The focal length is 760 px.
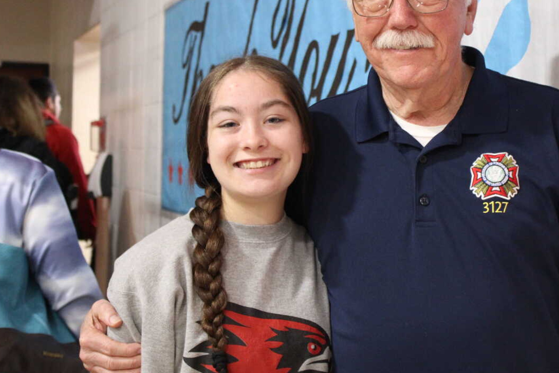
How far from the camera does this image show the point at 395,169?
126 centimetres

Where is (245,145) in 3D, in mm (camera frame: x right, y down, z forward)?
(-57, -69, 1256)

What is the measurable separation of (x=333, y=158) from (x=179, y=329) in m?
0.40

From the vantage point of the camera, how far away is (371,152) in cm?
130

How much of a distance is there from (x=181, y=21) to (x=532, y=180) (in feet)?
8.24

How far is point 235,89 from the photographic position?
51.0 inches

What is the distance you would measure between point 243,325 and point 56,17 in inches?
276

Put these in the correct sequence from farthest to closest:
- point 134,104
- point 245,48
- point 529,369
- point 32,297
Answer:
point 134,104, point 245,48, point 32,297, point 529,369

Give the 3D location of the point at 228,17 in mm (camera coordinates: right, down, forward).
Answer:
(-196, -650, 2894)

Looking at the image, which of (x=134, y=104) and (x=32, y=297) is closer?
(x=32, y=297)

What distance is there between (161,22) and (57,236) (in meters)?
2.38

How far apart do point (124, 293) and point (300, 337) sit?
0.95 feet

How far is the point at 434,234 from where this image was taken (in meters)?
1.19

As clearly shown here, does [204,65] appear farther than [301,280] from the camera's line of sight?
Yes

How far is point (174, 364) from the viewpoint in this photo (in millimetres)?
1218

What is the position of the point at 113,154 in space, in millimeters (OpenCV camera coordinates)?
(-1091, -216, 5064)

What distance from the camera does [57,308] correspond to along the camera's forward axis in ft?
5.33

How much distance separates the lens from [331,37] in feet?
6.99

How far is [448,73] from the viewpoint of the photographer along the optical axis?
1.27 meters

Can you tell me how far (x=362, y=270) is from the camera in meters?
1.24

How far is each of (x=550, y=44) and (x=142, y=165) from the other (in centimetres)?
312

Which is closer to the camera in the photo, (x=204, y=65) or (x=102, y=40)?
(x=204, y=65)

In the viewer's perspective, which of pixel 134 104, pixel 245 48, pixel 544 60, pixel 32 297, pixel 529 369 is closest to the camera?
pixel 529 369
